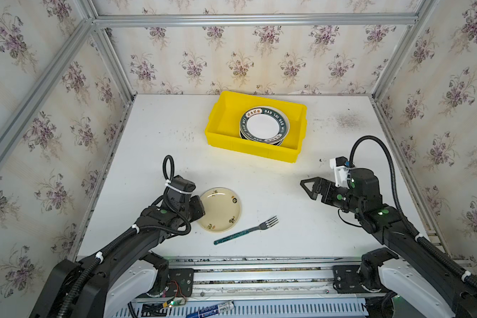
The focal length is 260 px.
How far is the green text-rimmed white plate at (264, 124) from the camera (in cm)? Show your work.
Edges: (240, 119), (289, 129)
Physical size ≈ 19.6 cm
Apparent size = √((289 − 240)² + (129 − 119)²) = 50 px
Distance = focal length × physical size ÷ apparent size = 260 × 19.6 ÷ 50 = 101.9 cm
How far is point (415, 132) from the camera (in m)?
1.04
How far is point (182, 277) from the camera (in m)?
0.74
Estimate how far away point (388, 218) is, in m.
0.60
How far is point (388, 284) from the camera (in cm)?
62.1
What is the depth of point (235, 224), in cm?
85.1
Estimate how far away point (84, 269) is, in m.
0.43
